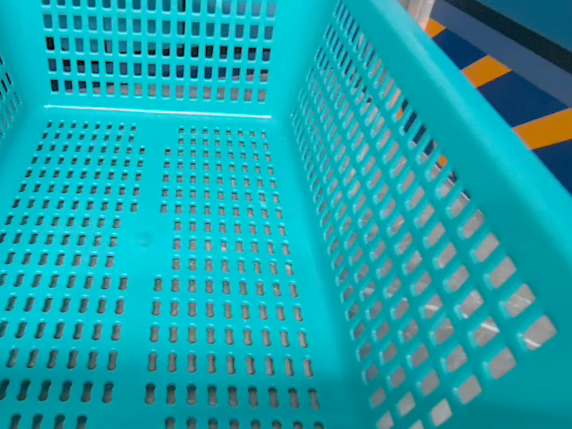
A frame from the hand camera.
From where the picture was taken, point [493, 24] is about 397 millimeters away.
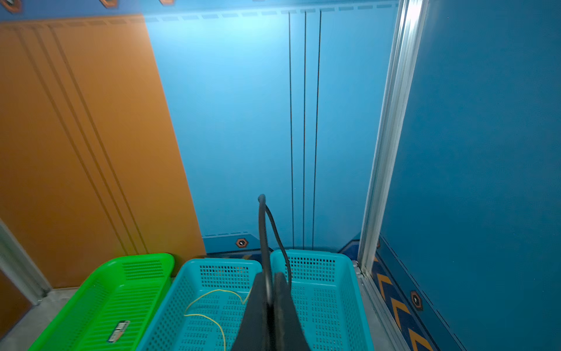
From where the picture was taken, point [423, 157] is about 449 millimeters away.
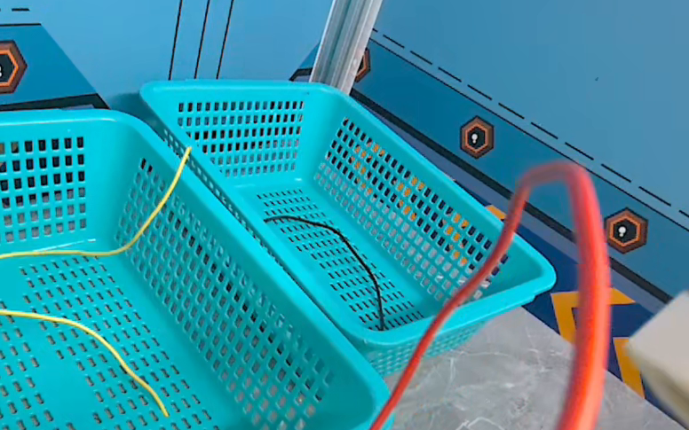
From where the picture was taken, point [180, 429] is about 397 millimeters away.
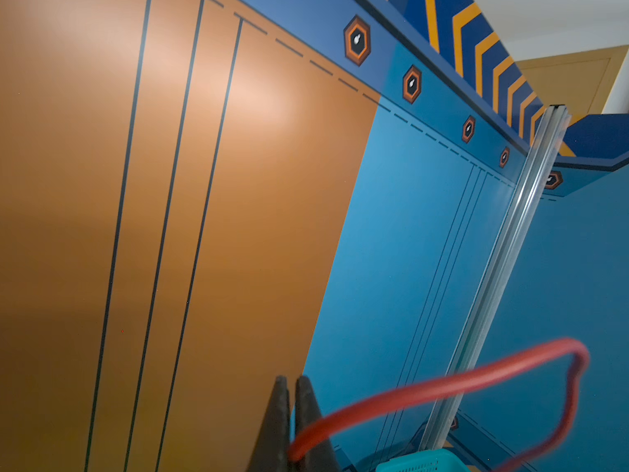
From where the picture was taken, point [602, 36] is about 1841 millimeters away.
